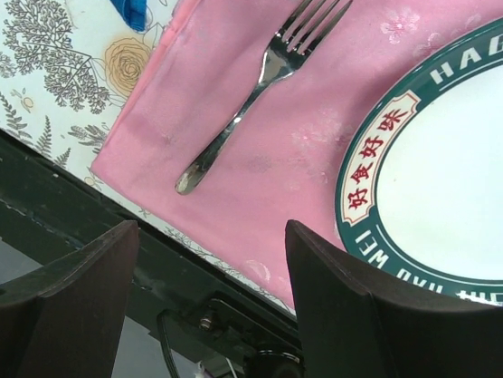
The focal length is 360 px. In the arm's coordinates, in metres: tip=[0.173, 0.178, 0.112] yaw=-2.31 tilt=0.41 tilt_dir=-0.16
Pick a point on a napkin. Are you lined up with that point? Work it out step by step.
Napkin: at (272, 176)
Spot straight below the gripper: (247, 139)
Error right in the image ≈ 0.019 m
Error up in the image ≈ -0.026 m
Image right, in the arm's axes = (cos(yaw), sin(yaw)) = (cos(-2.31), sin(-2.31)) = (-0.674, -0.739)
Image up, in the arm's axes = (-sin(yaw), cos(yaw)) = (0.739, -0.674)
Move = error right * image right + error up * image up = 0.019 * (-0.674, -0.739) + (-0.026) * (0.739, -0.674) = (-0.032, 0.003) m
Goal = tip + move = (0.173, 0.178) + (-0.032, 0.003) = (0.141, 0.181) m
Length of the move = sqrt((-0.032)^2 + 0.003^2) = 0.032 m
Lined up (within 0.02 m)? 0.032 >= 0.02, so no
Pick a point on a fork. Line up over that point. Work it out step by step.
Fork: at (287, 55)
Spot straight below the gripper: (247, 139)
Error right in the image ≈ 0.021 m
Error up in the image ≈ 0.053 m
Image right, in the arm's axes = (cos(yaw), sin(yaw)) = (cos(-2.31), sin(-2.31)) = (-0.674, -0.739)
Image up, in the arm's axes = (-sin(yaw), cos(yaw)) = (0.739, -0.674)
Move = error right * image right + error up * image up = 0.021 * (-0.674, -0.739) + 0.053 * (0.739, -0.674) = (0.025, -0.051) m
Goal = tip + move = (0.173, 0.178) + (0.025, -0.051) = (0.198, 0.127) m
Length of the move = sqrt(0.025^2 + (-0.051)^2) = 0.057 m
Lined up before moving (within 0.02 m)? 0.057 >= 0.02, so no
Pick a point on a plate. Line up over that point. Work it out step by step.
Plate: at (419, 187)
Spot straight below the gripper: (247, 139)
Error right in the image ≈ 0.107 m
Error up in the image ≈ -0.020 m
Image right, in the arm's axes = (cos(yaw), sin(yaw)) = (cos(-2.31), sin(-2.31)) = (-0.674, -0.739)
Image up, in the arm's axes = (-sin(yaw), cos(yaw)) = (0.739, -0.674)
Move = error right * image right + error up * image up = 0.107 * (-0.674, -0.739) + (-0.020) * (0.739, -0.674) = (-0.087, -0.066) m
Goal = tip + move = (0.173, 0.178) + (-0.087, -0.066) = (0.086, 0.112) m
Length of the move = sqrt((-0.087)^2 + (-0.066)^2) = 0.109 m
Lined up before moving (within 0.02 m)? 0.109 >= 0.02, so no
